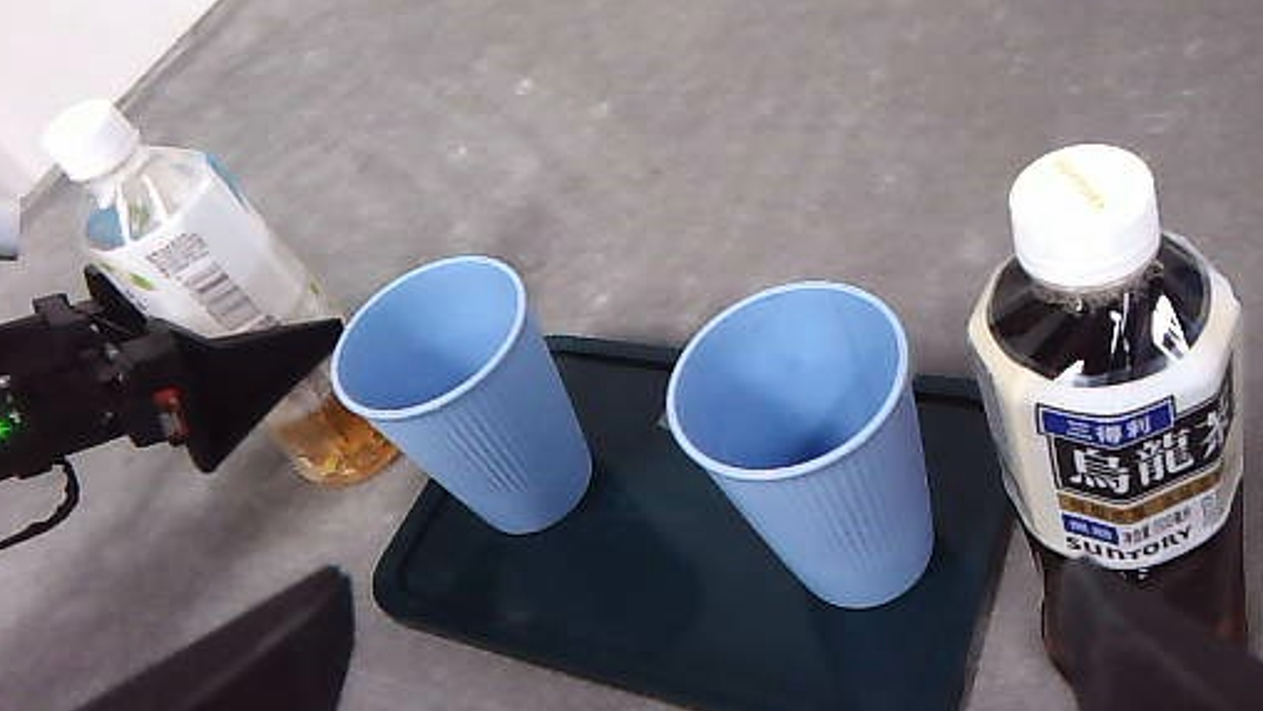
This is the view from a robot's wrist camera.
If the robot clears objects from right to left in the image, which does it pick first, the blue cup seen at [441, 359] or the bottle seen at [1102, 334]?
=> the bottle
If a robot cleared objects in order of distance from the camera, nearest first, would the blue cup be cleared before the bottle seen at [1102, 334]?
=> no
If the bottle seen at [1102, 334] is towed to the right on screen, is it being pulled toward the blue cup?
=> no
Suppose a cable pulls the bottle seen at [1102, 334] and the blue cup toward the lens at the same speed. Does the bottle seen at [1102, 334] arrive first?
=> yes
